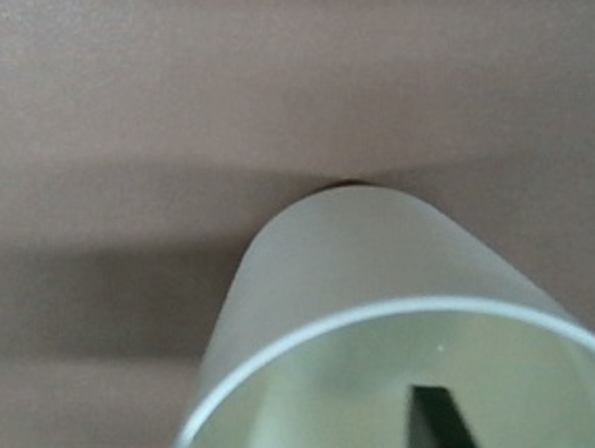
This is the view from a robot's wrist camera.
Input: Find the distance between the spot at 17,22 and the camera. [centimeters] Return JSON.
Output: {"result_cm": 17.3}
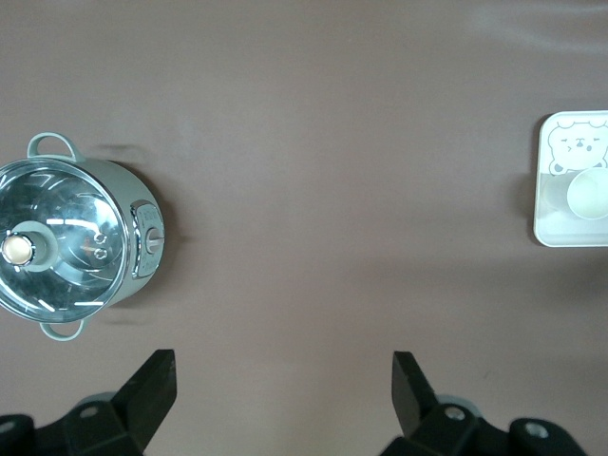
Input: Find the distance between the spot at 460,374 and the camera. [centimeters] Return JSON.
Output: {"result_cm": 66.4}
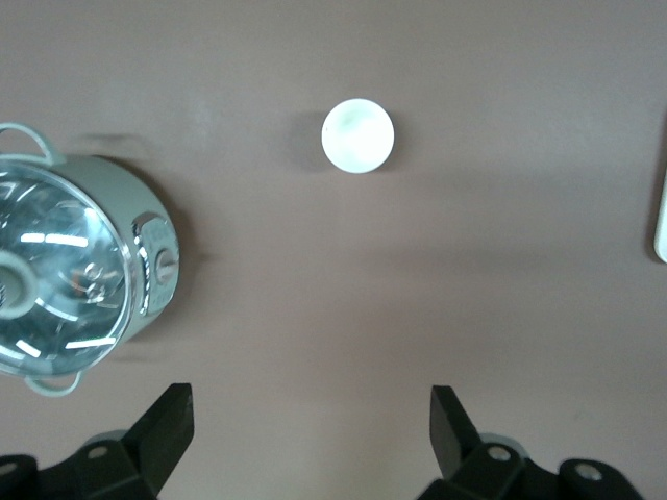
Input: Find the distance between the spot at 320,414 and the camera. [centimeters] Return JSON.
Output: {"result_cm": 61.3}
